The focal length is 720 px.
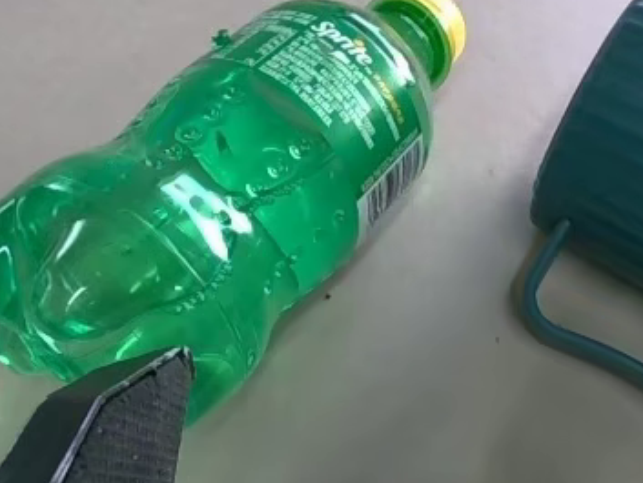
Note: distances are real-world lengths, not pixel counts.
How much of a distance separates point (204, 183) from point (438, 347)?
6.8cm

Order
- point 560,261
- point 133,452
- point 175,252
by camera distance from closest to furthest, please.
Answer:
point 133,452, point 175,252, point 560,261

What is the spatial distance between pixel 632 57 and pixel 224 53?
0.095m

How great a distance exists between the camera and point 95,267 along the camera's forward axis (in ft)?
0.430

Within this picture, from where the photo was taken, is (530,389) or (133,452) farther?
(530,389)

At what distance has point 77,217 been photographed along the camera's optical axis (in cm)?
13.6

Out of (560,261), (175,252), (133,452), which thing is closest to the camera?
(133,452)

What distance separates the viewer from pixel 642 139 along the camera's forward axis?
0.162m

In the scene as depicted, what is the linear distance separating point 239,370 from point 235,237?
0.086ft

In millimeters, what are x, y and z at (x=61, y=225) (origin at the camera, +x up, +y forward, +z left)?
(3, 135, 47)

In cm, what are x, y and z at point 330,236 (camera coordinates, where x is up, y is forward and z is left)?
(0.1, 16.0, -0.2)

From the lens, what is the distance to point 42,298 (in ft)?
0.427

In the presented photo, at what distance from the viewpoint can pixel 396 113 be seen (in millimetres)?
173

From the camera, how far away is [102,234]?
5.26 inches

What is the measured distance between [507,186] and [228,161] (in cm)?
9.2

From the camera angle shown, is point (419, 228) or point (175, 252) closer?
point (175, 252)

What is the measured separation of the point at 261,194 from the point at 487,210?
7.8cm

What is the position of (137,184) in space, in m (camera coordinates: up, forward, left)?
(0.010, 0.142, 0.035)

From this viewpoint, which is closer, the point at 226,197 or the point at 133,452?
the point at 133,452

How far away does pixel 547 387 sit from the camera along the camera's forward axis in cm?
16.5

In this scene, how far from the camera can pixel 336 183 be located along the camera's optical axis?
0.527 feet

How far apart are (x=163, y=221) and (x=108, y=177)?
1.5cm

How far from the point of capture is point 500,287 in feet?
0.603
